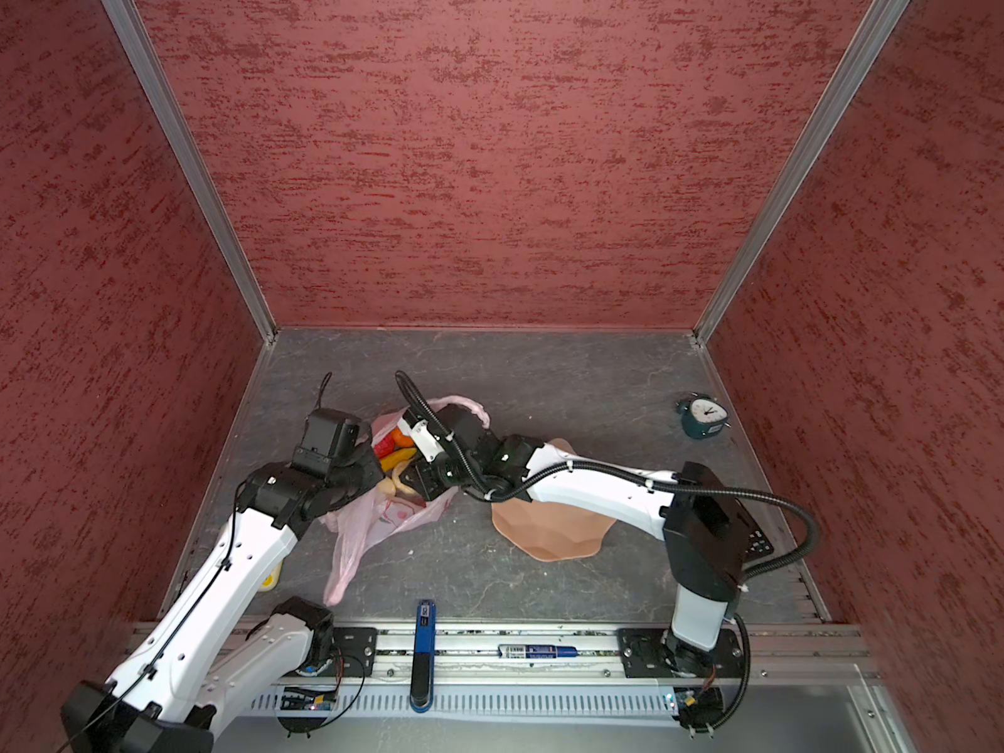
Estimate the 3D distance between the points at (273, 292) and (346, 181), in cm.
39.5
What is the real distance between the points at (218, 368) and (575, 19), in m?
0.975
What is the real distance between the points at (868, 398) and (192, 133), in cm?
131.2
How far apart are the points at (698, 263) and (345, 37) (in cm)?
89.3
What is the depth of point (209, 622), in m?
0.421
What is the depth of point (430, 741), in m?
0.685
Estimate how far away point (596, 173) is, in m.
0.923
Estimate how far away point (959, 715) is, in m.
0.623
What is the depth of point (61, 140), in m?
0.633
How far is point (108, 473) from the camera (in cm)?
71.4
